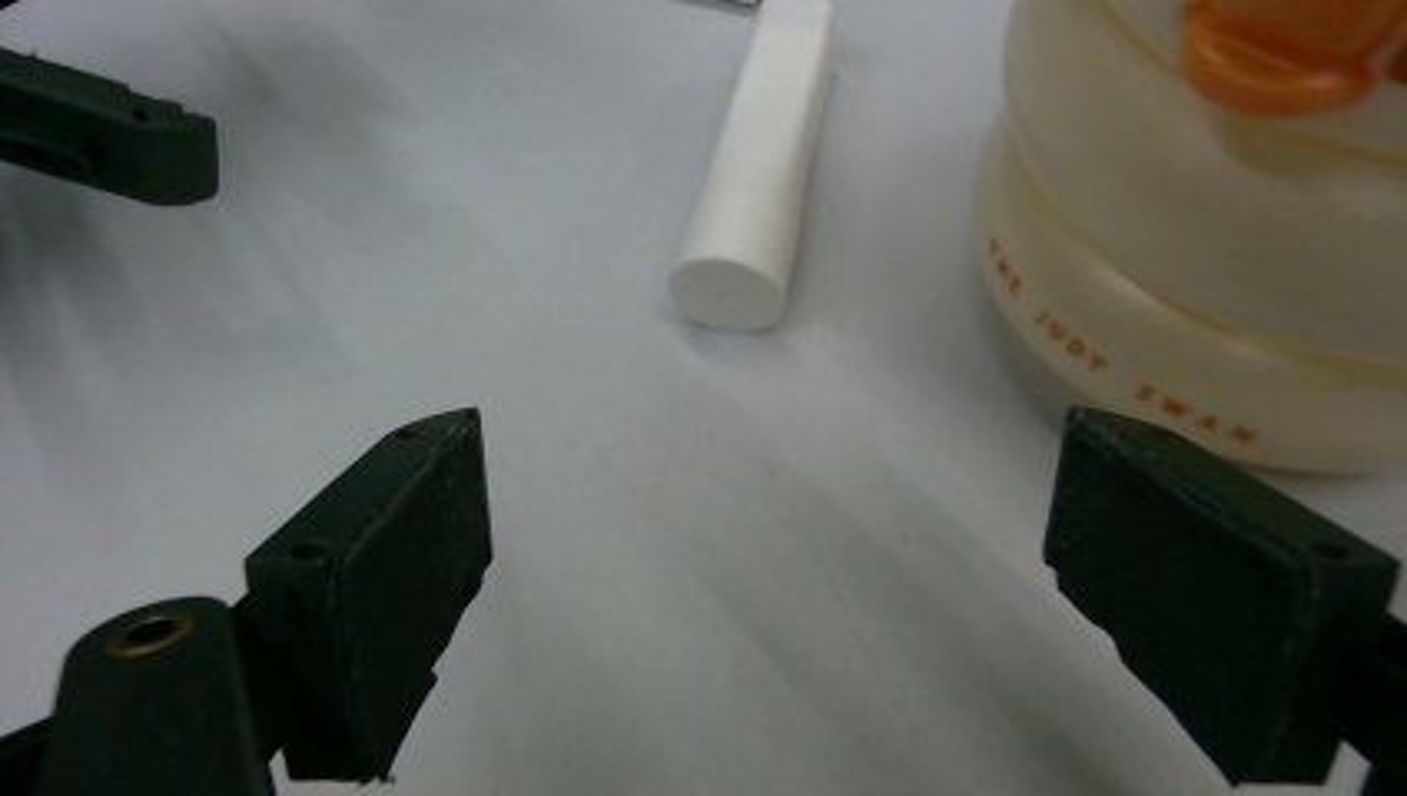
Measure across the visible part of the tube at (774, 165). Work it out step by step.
Physical span ≈ 2.0 cm
Endpoints: (716, 153), (807, 172)
Span in the image = √((807 − 716)² + (172 − 153)²) = 93 px
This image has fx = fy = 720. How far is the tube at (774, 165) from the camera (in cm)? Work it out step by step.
Depth = focal length × physical span ÷ span in the image = 720 × 2.0 ÷ 93 = 15.5 cm
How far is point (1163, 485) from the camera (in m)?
0.075
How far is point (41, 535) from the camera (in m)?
0.165
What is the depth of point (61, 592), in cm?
15.7
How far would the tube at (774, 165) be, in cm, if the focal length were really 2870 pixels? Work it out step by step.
Depth = focal length × physical span ÷ span in the image = 2870 × 2.0 ÷ 93 = 61.7 cm
